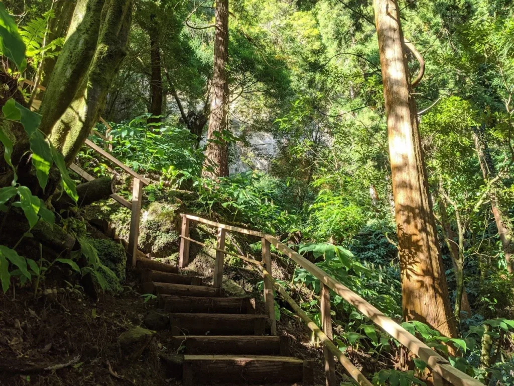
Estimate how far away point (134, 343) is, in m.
2.85
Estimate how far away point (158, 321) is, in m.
3.50
